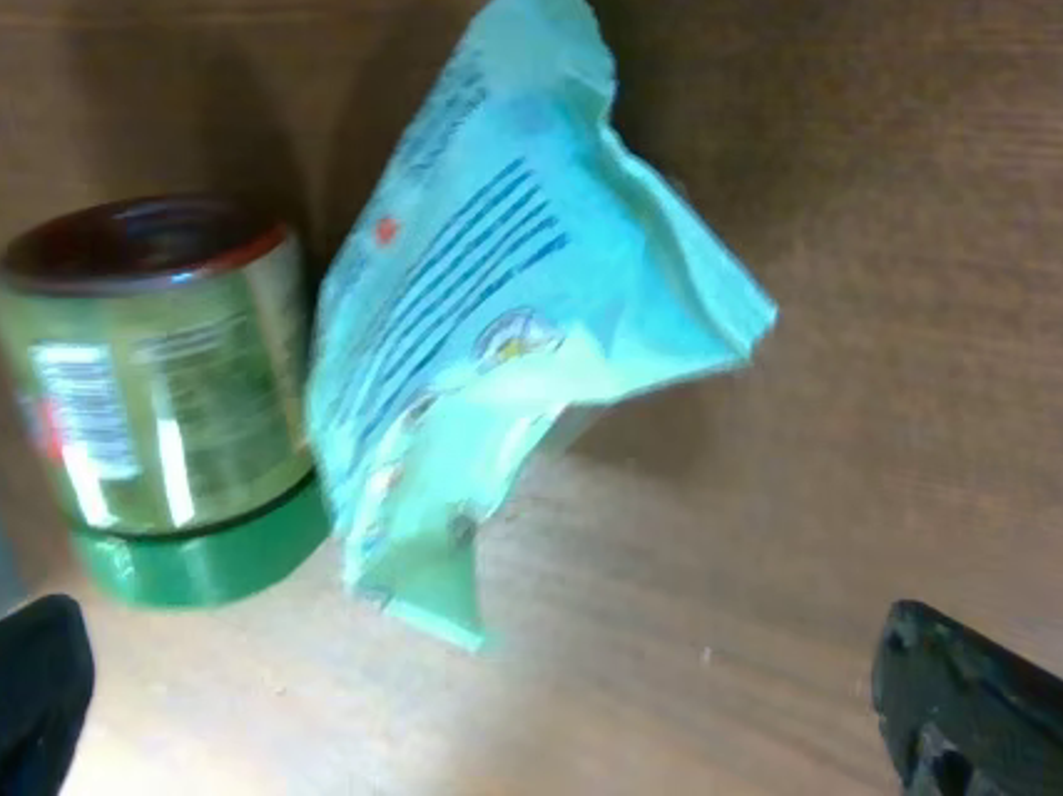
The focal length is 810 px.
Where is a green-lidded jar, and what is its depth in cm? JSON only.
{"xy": [145, 297], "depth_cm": 15.5}
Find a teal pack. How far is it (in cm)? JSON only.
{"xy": [538, 289], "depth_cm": 11.6}
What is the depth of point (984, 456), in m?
0.14
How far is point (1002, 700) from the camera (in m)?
0.07
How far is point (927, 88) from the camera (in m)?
0.12
